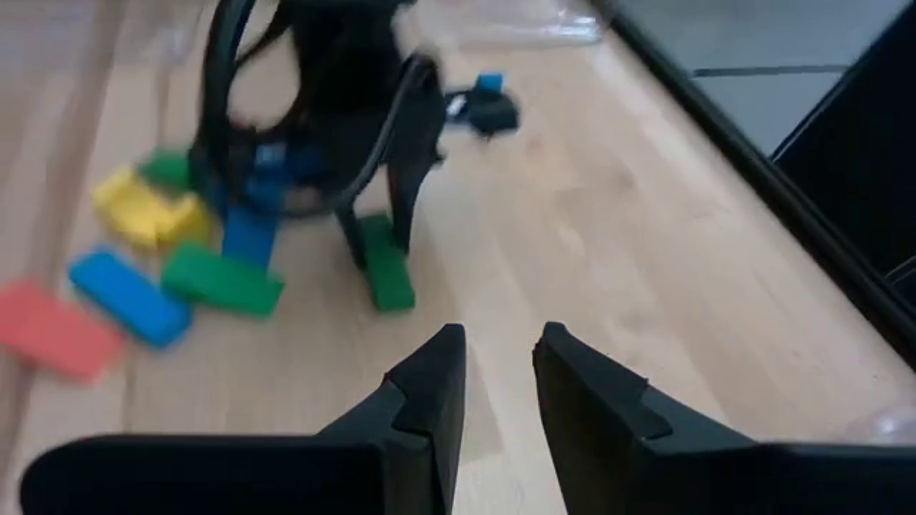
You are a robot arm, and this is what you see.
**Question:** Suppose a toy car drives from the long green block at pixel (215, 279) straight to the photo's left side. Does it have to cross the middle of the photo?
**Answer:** no

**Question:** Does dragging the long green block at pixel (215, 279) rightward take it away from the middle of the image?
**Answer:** no

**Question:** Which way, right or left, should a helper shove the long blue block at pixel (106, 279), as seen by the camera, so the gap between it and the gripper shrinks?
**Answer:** right

